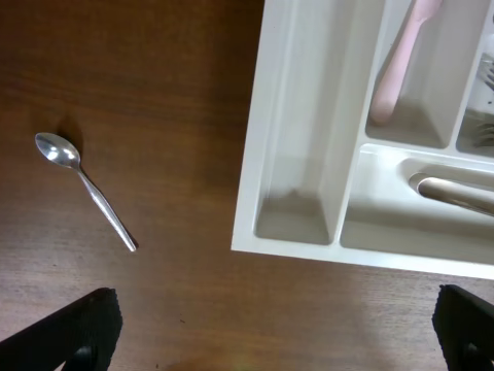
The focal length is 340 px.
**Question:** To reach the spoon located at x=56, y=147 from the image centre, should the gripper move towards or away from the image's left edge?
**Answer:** Towards.

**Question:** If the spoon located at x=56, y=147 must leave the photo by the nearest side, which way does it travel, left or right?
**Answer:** Left.

